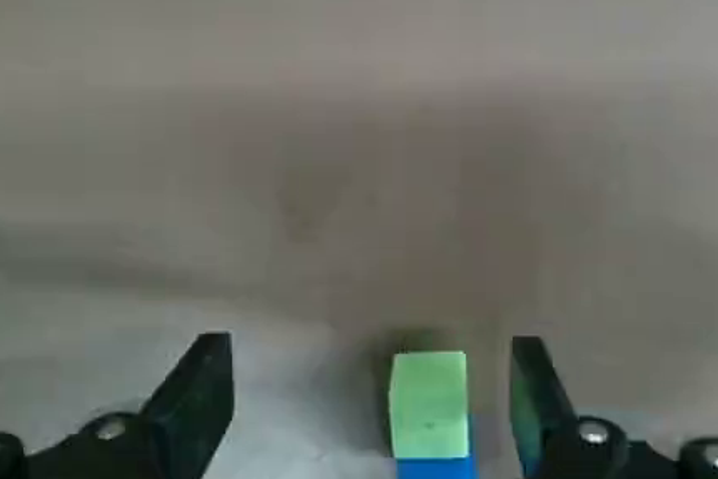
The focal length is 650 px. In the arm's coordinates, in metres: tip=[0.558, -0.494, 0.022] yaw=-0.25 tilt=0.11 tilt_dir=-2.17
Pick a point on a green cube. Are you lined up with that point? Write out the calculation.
Green cube: pixel (426, 403)
Going straight down, the gripper lands at: (382, 319)
Gap right in the picture ≈ 0.013 m
Gap up in the picture ≈ -0.009 m
Picture right, in the arm's axes = (cos(yaw), sin(yaw)) = (cos(-0.25), sin(-0.25)) = (0.969, -0.247)
Picture up, in the arm's axes = (-sin(yaw), cos(yaw)) = (0.247, 0.969)
Move = gap right * picture right + gap up * picture up = 0.013 * (0.969, -0.247) + (-0.009) * (0.247, 0.969) = (0.010, -0.012) m
Target = tip + move = (0.558, -0.494) + (0.010, -0.012) = (0.568, -0.506) m
Length of the move = sqrt(0.010^2 + (-0.012)^2) = 0.016 m
Lined up (within 0.02 m)? 0.016 < 0.02, so yes
